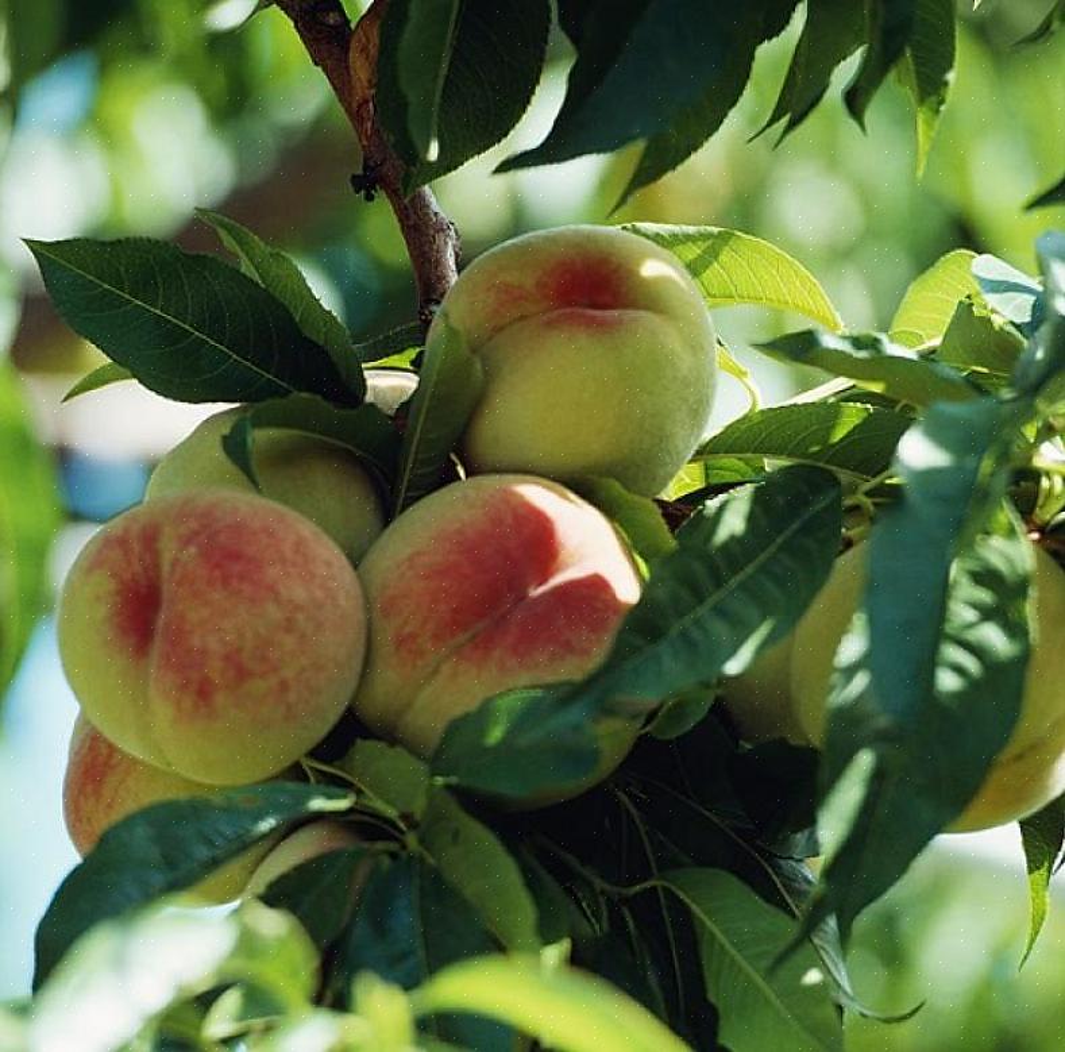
Is the cluster of peaches at (366, 589) nearer to the camera than the green leaf at (925, 658), or the other way round? Tell me briefly.
=> The green leaf, it seems.
Let me know the depth of the peach at (212, 635). Report lengths in millimetres. Tell me briefly.
=> 731 millimetres.
What's the depth of the surface at (860, 701) in this frame (millimetres)? Tell me briefly.
=> About 660 millimetres.
Please estimate how far the surface at (783, 526) lies from the cluster of peaches at (366, 589). Report lengths in millimetres. Tell me briefly.
=> roughly 106 millimetres
Find the distance between the surface at (397, 785) and the camera. Report lengths in millimetres. Answer in a sentence.
=> The surface at (397, 785) sits about 719 millimetres away.
Depth reading at the surface at (478, 870) (millimetres)? Tell me briefly.
=> 692 millimetres from the camera.
How far does the surface at (783, 526) lie from the point of view of this shot (millimetres)? Answer in a sentence.
=> That's 727 millimetres.
